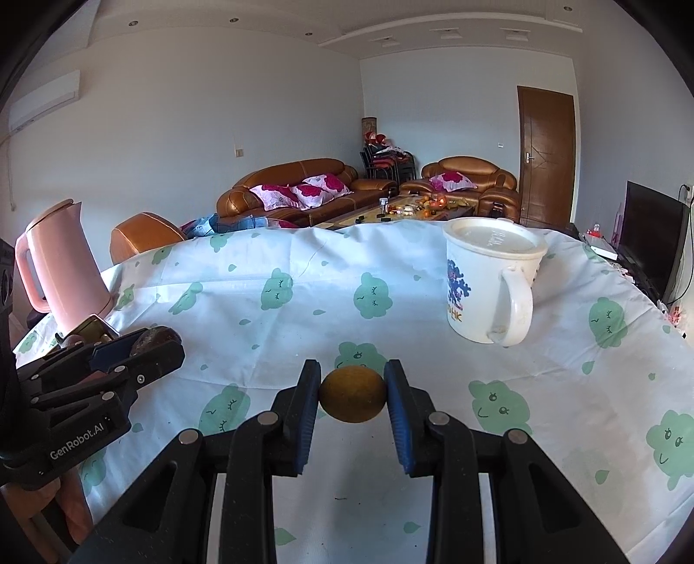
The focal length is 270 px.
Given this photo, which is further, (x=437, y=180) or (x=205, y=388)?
(x=437, y=180)

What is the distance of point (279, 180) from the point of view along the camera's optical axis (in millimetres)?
2628

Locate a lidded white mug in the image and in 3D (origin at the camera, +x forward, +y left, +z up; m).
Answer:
(490, 286), at (0.190, -0.111, 0.009)

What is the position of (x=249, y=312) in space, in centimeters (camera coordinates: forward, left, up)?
(30.2, 12.0, -1.6)

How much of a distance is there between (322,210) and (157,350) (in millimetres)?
2470

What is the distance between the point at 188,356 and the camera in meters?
0.238

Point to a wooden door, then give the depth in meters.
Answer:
[546,156], 2.617 meters

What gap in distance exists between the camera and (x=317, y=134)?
3234mm

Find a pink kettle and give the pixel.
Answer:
(60, 268)

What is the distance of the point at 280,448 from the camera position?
0.219 ft

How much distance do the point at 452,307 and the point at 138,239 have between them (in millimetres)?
1464

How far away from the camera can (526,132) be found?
2624 millimetres

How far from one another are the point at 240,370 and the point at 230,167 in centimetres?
291.9

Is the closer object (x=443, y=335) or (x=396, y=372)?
(x=396, y=372)

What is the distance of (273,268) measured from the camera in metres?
0.347

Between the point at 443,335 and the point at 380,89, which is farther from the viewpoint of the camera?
the point at 380,89

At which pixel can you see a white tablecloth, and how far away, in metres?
(304, 303), 0.309 metres

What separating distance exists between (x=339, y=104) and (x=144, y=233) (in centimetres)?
366.2

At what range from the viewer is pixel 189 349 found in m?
0.248

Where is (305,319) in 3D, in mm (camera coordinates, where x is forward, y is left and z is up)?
(282, 48, -22)

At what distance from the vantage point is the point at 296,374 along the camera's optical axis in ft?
0.699
